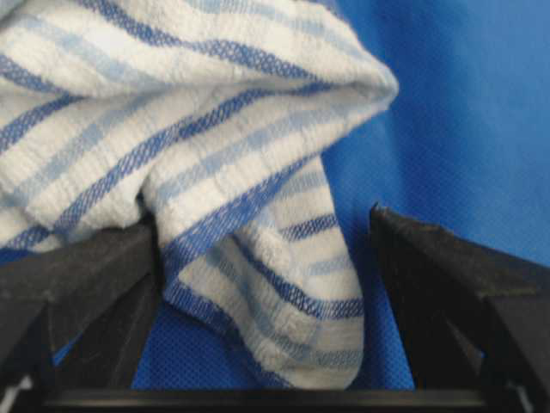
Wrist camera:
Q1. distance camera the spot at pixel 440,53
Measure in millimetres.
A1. 172 millimetres.

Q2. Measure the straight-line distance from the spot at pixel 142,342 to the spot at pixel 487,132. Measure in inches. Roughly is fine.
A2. 5 inches.

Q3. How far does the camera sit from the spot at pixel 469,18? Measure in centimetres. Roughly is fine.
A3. 17 centimetres.

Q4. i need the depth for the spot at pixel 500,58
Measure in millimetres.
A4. 172 millimetres.

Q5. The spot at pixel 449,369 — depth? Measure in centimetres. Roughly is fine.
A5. 12 centimetres.

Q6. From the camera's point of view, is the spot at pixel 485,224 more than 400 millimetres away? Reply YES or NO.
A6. NO.

